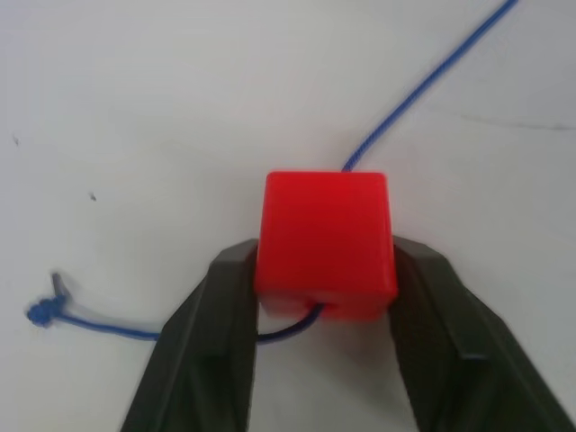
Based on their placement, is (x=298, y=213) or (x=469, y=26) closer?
(x=298, y=213)

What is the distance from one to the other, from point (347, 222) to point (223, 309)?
3.3 centimetres

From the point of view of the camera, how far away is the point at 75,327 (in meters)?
0.125

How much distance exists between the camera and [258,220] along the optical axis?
11.3 centimetres

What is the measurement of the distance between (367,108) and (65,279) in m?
0.126

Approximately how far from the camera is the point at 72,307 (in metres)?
0.128

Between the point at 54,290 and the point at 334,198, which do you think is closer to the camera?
the point at 334,198

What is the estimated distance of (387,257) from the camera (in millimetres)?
77

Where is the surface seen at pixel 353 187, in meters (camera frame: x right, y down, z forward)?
(0.015, -0.006, 0.084)

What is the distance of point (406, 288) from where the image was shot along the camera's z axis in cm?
7.6

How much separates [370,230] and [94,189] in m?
0.113

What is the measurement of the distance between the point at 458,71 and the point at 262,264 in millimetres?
88

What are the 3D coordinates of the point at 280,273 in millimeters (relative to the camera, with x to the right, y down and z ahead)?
(-2, 13, 78)

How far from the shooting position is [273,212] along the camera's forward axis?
8.4cm

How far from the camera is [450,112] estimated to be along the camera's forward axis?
0.357ft

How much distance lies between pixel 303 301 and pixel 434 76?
83mm

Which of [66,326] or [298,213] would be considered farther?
[66,326]

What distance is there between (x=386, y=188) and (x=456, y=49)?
0.063m

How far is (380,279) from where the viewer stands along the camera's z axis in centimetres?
7.5

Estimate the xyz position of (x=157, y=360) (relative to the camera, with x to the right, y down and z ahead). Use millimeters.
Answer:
(-23, 26, 62)

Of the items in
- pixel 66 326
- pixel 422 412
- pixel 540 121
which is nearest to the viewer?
pixel 422 412

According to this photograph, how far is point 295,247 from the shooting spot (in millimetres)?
79

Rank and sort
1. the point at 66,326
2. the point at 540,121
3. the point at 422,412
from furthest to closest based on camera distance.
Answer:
the point at 66,326, the point at 540,121, the point at 422,412
